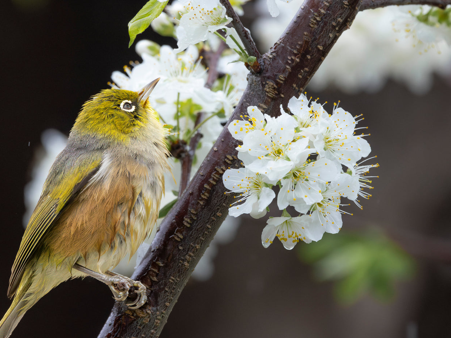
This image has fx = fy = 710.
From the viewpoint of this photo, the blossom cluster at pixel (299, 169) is 25.4 cm away.
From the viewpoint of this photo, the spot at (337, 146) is 25.8 cm away.
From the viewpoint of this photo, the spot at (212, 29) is 26.8 cm away.
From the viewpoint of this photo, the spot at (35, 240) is 30.2 cm away.
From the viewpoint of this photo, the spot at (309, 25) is 27.7 cm away.
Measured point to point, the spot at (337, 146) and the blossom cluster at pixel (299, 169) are 1.8 cm apart.
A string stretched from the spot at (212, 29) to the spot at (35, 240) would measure 11.7 cm.
